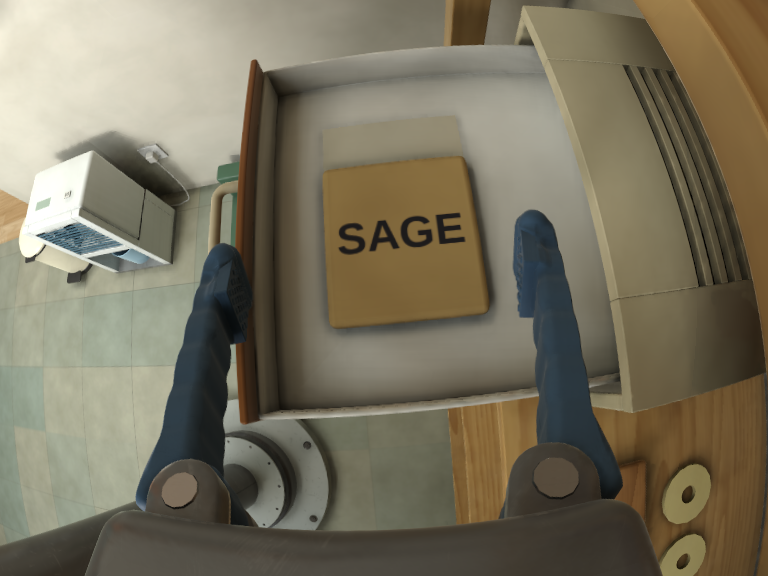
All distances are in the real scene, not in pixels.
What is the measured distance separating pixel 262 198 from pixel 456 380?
0.562 ft

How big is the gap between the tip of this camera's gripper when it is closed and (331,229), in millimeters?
86

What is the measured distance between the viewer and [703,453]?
0.33m

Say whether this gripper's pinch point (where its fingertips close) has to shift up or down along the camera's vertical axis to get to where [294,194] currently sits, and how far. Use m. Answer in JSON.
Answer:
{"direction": "up", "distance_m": 0.052}

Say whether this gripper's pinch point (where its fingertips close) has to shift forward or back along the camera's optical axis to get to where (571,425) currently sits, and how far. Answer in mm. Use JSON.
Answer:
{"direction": "back", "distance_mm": 100}

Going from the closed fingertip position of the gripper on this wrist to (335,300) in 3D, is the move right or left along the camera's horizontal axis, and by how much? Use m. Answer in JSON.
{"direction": "left", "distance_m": 0.027}

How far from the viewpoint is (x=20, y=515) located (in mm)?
1183

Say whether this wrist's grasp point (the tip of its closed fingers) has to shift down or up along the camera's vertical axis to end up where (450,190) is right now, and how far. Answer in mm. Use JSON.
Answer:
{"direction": "up", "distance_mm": 49}

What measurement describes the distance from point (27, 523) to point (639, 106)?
2541mm

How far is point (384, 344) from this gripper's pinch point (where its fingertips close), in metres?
0.09

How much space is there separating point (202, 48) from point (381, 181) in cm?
83.9

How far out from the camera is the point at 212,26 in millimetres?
711

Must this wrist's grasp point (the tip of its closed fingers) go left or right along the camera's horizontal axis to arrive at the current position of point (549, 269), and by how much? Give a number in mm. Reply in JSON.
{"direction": "right", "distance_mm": 61}

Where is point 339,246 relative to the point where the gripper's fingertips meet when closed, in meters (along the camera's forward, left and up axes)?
(0.074, 0.025, 0.012)

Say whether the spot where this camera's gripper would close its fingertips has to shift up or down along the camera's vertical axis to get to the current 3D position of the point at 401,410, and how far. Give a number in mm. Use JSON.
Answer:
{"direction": "down", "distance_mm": 80}

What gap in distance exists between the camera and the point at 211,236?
0.815 feet

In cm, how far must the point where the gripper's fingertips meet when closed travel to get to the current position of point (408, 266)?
7.0

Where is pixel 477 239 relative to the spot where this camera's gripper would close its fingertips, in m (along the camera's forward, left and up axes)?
(0.069, -0.062, 0.016)

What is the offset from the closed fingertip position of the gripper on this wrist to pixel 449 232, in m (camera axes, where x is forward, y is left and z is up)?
(0.070, -0.044, 0.020)

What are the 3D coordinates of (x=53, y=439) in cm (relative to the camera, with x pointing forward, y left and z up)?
(125.7, 147.3, -67.5)
